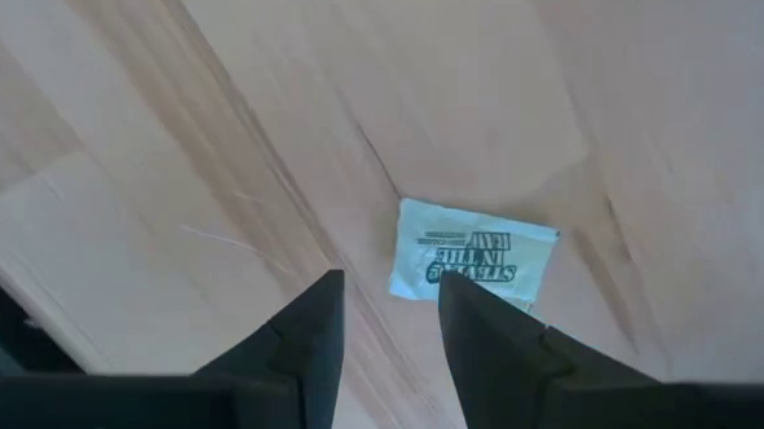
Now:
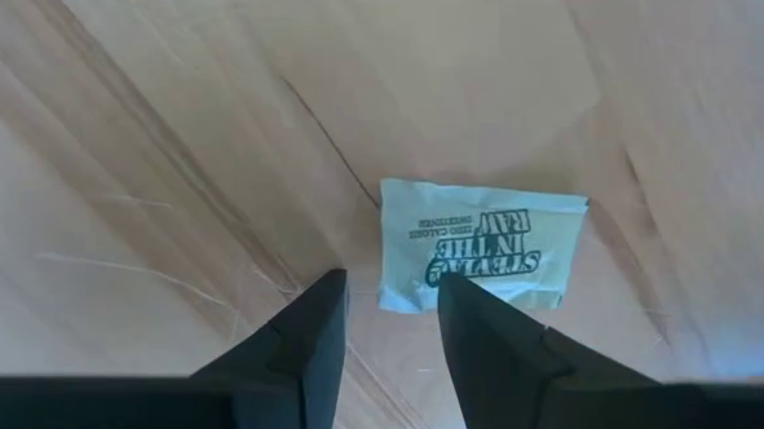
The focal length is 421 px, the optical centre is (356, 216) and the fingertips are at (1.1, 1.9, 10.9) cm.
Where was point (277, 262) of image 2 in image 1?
[334, 248]
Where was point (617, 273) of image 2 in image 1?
[594, 287]
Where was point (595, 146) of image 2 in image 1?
[577, 191]
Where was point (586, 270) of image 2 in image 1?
[559, 285]
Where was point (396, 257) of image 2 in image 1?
[405, 256]
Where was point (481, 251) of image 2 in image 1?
[470, 260]
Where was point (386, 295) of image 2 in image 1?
[395, 284]
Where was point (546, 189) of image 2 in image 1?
[527, 219]
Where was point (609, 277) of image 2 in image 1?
[587, 289]
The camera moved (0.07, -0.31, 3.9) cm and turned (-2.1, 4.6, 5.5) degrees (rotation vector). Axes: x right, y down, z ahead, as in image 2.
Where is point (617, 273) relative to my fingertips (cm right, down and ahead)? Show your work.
Same point in image 1: (594, 287)
Lens distortion: small
With the camera's turn undone = (594, 287) rotated by (2.1, -4.6, -5.5) degrees = (555, 248)
Parallax in x = 555 - 617 = -62 px
Pixels from centre = 555 - 356 = 199 px
Depth = (focal length · move right - pixels from centre · move ahead) / parallax = (421 · 0.07 - 199 · 3.9) / (-62) = (29.47 - 776.1) / (-62) = -746.63 / (-62) = 12.0 cm
Right of the camera = (x - centre x) · depth / focal length = (617 - 356) · 12.0 / 421 = 7.4 cm
Down from the camera = (y - centre y) · depth / focal length = (273 - 216) · 12.0 / 421 = 1.6 cm
From the fingertips = (right, down, depth) - fingertips = (7.4, 1.6, 12.0) - (1.1, 1.9, 10.9) = (6.3, -0.3, 1.1) cm
Would closing now pinch that exact spot? no
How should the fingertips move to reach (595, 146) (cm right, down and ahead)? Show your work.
Same point in image 1: (577, 191)
Lens distortion: small
With the camera's turn undone = (577, 191) rotated by (2.1, -4.6, -5.5) degrees = (532, 158)
Parallax in x = 532 - 595 = -63 px
Pixels from centre = 532 - 356 = 176 px
Depth = (focal length · move right - pixels from centre · move ahead) / parallax = (421 · 0.07 - 176 · 3.9) / (-63) = (29.47 - 686.4) / (-63) = -656.93 / (-63) = 10.4 cm
Right of the camera = (x - centre x) · depth / focal length = (595 - 356) · 10.4 / 421 = 5.9 cm
Down from the camera = (y - centre y) · depth / focal length = (146 - 216) · 10.4 / 421 = -1.7 cm
From the fingertips = (right, down, depth) - fingertips = (5.9, -1.7, 10.4) - (1.1, 1.9, 10.9) = (4.8, -3.6, -0.5) cm
Would closing now pinch that exact spot? no
